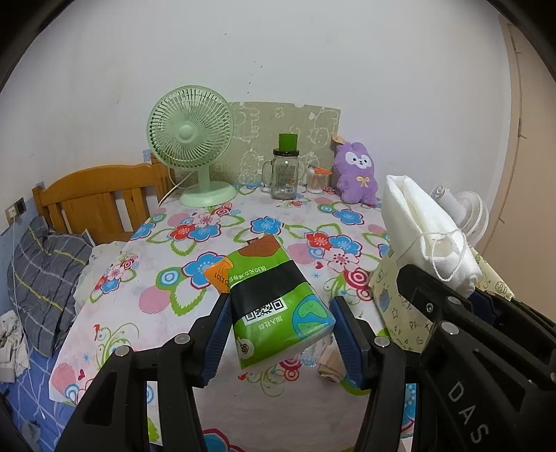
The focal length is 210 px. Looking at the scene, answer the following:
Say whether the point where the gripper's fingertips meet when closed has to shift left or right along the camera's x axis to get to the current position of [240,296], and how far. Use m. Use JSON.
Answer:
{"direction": "left", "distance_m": 0.020}

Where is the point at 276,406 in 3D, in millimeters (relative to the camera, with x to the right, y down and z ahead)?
(-4, 166, 171)

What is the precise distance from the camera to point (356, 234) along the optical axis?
458mm

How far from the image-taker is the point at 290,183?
1.877 ft

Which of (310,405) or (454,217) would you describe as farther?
(454,217)

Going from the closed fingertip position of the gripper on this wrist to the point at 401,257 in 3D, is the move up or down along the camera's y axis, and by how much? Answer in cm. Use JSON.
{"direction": "up", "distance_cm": 2.7}

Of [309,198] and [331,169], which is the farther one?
[331,169]

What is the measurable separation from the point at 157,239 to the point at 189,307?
0.706 ft

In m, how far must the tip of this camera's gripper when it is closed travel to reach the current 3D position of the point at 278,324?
0.033

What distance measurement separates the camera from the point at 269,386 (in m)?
0.191

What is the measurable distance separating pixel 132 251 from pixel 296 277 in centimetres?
39.9

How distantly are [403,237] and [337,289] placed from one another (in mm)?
224

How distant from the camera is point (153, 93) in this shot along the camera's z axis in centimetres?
48.3

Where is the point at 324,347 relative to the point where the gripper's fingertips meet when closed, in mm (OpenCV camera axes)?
(54, 92, 104)

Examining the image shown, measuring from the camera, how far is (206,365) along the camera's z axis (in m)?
0.067

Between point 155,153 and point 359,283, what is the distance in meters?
0.528

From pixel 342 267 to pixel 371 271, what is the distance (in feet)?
0.181

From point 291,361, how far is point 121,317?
24.8 cm

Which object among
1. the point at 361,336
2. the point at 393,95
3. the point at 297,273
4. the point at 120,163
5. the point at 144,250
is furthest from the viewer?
the point at 120,163

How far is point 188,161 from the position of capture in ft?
1.470

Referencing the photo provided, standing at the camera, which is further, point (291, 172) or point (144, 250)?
point (291, 172)

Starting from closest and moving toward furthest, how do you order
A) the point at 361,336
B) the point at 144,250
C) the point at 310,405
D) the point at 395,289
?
the point at 361,336, the point at 310,405, the point at 395,289, the point at 144,250

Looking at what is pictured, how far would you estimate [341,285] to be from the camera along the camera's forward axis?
12.83 inches

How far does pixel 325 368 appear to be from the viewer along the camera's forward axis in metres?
0.199

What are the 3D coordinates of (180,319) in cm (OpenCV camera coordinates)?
(-13.5, 10.3, 25.4)

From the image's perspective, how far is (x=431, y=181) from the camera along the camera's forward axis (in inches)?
28.66

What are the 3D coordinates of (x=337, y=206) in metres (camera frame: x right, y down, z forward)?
(0.162, -0.104, 0.582)
